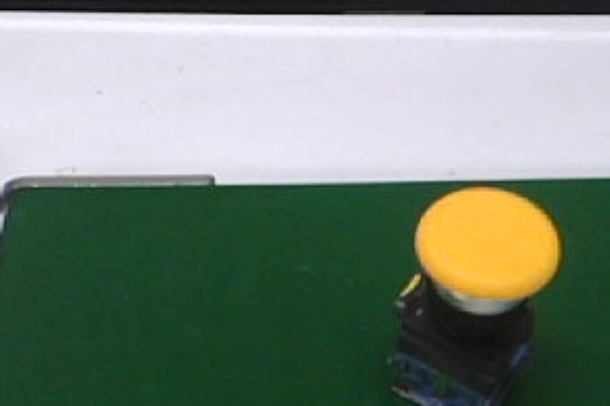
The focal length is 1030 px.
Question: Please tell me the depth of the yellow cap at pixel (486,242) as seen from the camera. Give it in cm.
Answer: Somewhere near 27.1 centimetres.

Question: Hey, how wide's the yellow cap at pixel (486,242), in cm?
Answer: Best guess: 3.8 centimetres.

